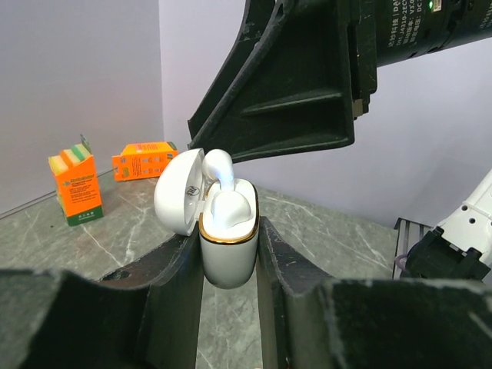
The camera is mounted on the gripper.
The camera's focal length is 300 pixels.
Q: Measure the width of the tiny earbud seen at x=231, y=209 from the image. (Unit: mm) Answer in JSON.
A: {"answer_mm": 14}
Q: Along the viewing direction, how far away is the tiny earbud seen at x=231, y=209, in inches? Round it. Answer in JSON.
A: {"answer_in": 4}
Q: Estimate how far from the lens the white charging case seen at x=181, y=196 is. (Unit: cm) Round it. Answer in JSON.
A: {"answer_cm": 10}
